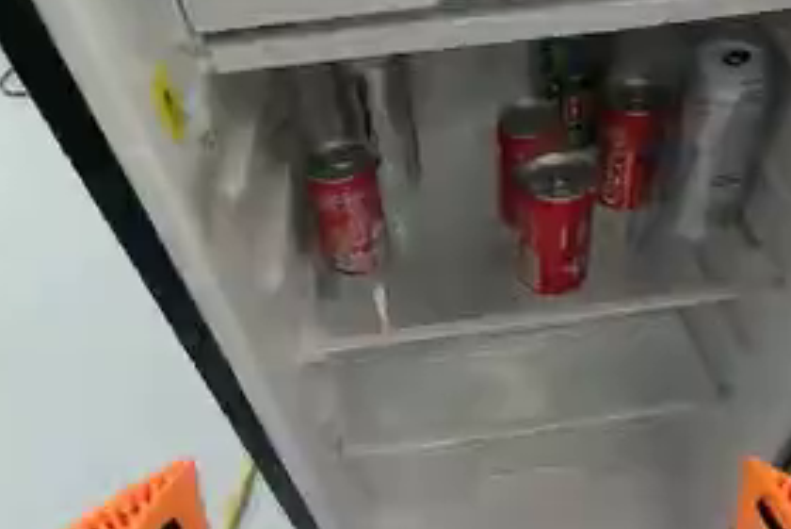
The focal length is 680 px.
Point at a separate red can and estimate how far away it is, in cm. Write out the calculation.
Pixel: (560, 176)
Endpoints: (556, 154), (556, 292)
Size in pixels = 292 - 154 = 138 px
Actual size ~ 10.9 cm
Distance = focal length * actual size / size in pixels = 680 * 10.9 / 138 = 53.7 cm
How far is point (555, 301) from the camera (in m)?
0.56
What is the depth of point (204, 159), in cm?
36.7
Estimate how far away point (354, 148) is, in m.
0.54
